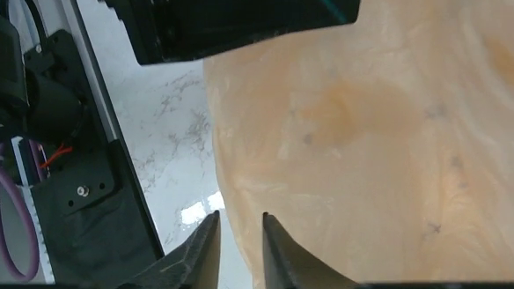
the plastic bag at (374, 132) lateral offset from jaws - right: 10.8 centimetres
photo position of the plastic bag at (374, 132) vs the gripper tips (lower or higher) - higher
